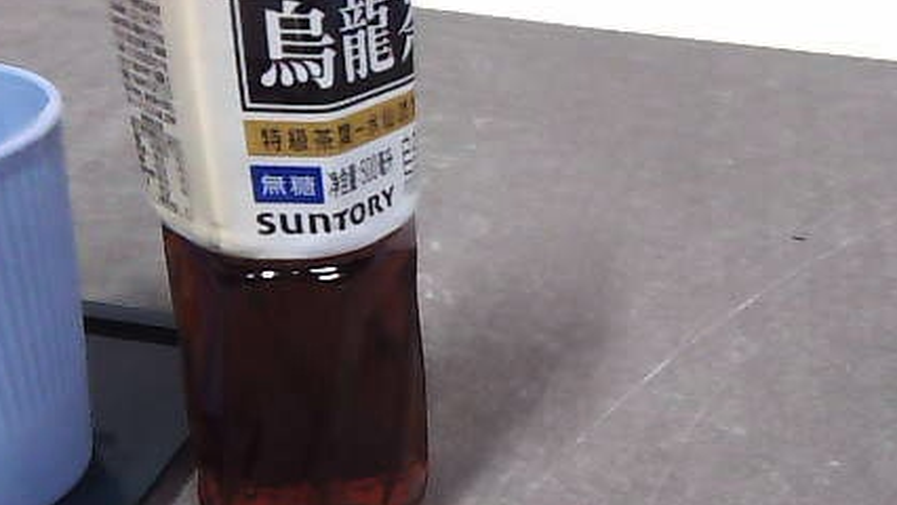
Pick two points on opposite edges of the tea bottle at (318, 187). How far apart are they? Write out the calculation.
Physical span ≈ 5.7 cm
Endpoints: (153, 200), (417, 180)
Apparent span = √((417 - 153)² + (200 - 180)²) = 265 px
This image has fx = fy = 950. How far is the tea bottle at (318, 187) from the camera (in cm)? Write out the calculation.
Distance = focal length · physical span / apparent span = 950 · 5.7 / 265 = 20.4 cm
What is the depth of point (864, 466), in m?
0.312
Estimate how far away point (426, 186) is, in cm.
45.1
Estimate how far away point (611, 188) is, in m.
0.469
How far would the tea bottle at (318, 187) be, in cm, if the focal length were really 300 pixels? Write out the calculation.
Distance = focal length · physical span / apparent span = 300 · 5.7 / 265 = 6.5 cm
